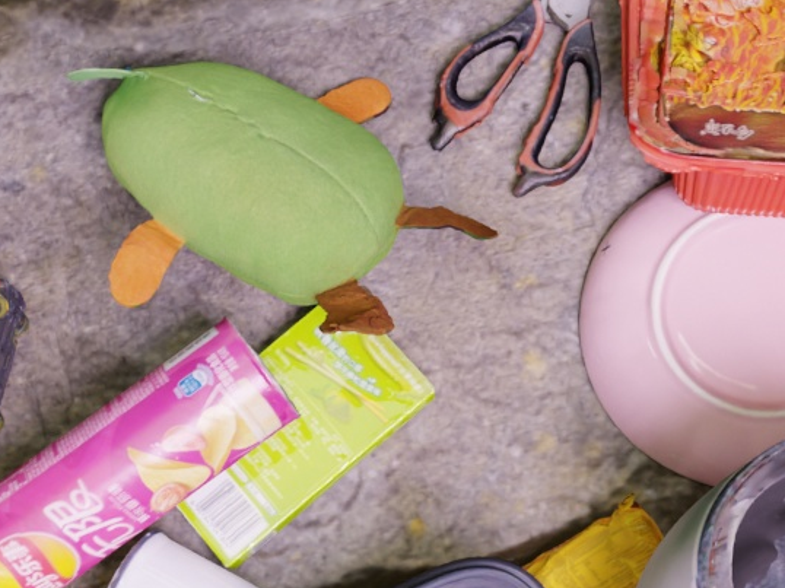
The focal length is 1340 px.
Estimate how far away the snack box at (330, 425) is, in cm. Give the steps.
Opposite edges: (183, 515), (390, 337)
Physical span: about 15.7 cm
Apparent span = sqrt((390 - 183)^2 + (515 - 337)^2) = 273 px
Distance = focal length * physical span / apparent span = 1340 * 15.7 / 273 = 77.1 cm
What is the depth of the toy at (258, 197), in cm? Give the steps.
Opposite edges: (71, 75), (495, 234)
Physical span: about 25.7 cm
Apparent span = sqrt((495 - 71)^2 + (234 - 75)^2) = 453 px
Distance = focal length * physical span / apparent span = 1340 * 25.7 / 453 = 76.0 cm
